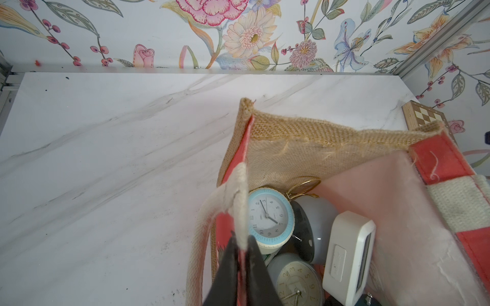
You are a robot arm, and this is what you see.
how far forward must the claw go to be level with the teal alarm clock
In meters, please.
0.109m in the pointing direction.
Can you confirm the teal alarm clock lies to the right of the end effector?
yes
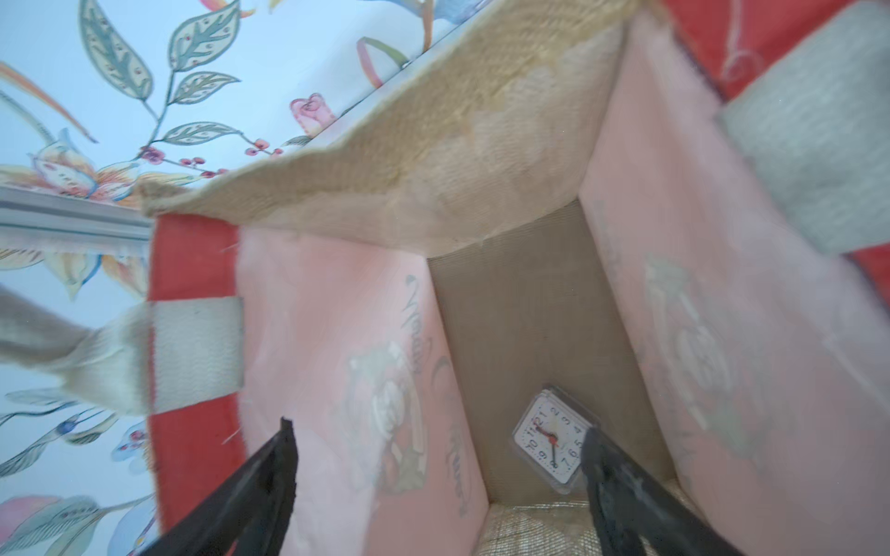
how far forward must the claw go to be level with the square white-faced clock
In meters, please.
0.117m in the pointing direction.
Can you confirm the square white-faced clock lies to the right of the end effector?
yes
